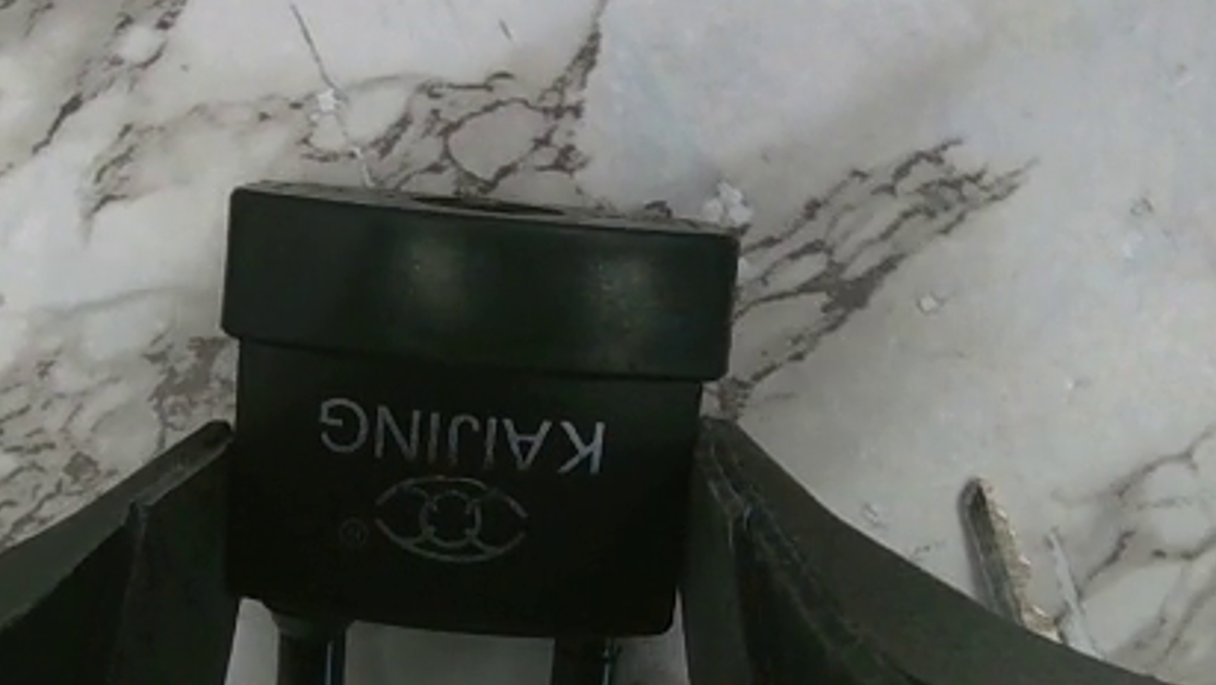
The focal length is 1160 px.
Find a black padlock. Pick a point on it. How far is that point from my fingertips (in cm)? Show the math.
Where the fingertips would meet: at (462, 449), depth ≈ 14.9 cm
Black padlock: at (470, 376), depth ≈ 12.4 cm
Ahead = object depth - fingertip depth = 12.4 - 14.9 = -2.5 cm
Right of the fingertips ≈ 0.2 cm
Down from the fingertips ≈ -1.1 cm
Total distance = sqrt(ahead^2 + right^2 + down^2) = sqrt((-2.5)^2 + 0.2^2 + (-1.1)^2) = 2.7 cm
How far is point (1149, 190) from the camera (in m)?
0.15
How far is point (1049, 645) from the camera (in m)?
0.08
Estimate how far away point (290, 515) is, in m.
0.13
